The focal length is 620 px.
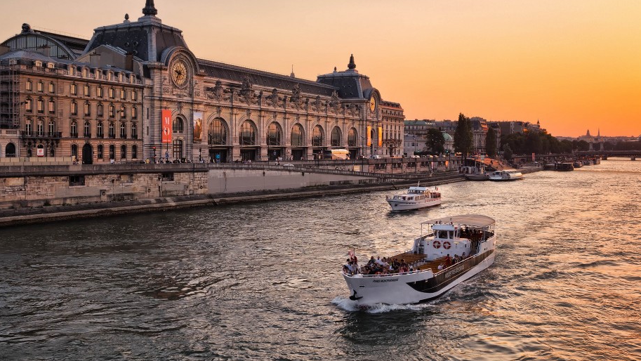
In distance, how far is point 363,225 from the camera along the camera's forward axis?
61.1 meters

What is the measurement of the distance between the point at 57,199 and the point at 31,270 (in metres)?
24.5

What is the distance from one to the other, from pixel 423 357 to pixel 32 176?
46700 millimetres

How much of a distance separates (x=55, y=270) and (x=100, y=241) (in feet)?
31.5

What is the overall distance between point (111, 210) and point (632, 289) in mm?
47912

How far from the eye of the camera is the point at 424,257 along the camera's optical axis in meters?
37.5

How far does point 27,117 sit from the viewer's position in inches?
2890

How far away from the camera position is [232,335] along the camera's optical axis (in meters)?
27.8

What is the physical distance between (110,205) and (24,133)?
17385 millimetres

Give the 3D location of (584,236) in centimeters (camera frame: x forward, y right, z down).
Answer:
(5449, 2335, 494)

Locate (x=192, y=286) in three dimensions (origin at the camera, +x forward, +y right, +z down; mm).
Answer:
(35493, -7237, 6030)

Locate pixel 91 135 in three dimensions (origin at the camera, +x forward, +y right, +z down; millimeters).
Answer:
(80504, -29363, -5725)

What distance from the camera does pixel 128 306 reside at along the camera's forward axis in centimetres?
3166

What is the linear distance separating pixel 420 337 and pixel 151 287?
15720 millimetres

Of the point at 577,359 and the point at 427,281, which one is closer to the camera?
the point at 577,359

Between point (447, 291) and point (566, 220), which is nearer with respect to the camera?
point (447, 291)

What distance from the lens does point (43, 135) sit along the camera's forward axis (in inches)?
2957

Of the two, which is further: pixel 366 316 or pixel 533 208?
pixel 533 208

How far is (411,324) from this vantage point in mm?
29497

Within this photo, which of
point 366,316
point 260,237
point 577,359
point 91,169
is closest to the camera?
point 577,359

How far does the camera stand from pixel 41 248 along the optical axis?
4495 cm

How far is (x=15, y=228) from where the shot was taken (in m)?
54.0

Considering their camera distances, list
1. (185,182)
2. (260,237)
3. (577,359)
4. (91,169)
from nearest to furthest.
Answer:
1. (577,359)
2. (260,237)
3. (91,169)
4. (185,182)
